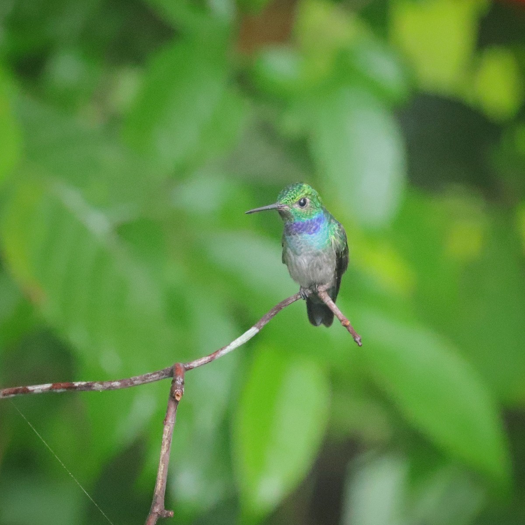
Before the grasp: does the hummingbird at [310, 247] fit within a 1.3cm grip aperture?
No.
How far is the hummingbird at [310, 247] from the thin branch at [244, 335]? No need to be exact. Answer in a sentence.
Measured in 3D, the distance from the hummingbird at [310, 247] to the thin branch at [244, 335] is 11cm.
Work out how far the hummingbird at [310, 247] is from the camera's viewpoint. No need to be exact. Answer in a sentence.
The hummingbird at [310, 247] has a depth from the camera of 53cm.
